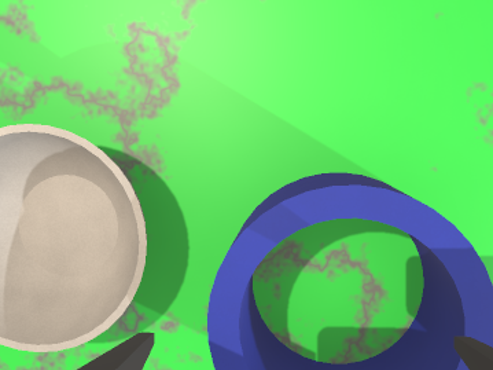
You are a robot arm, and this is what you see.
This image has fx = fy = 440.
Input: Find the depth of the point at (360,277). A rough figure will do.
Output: Around 20cm
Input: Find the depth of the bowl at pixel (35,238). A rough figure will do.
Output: Around 21cm
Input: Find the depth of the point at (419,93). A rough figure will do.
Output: Around 18cm
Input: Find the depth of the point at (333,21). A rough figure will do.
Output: Around 18cm
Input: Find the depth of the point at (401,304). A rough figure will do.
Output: Around 20cm
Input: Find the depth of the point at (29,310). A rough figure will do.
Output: Around 20cm
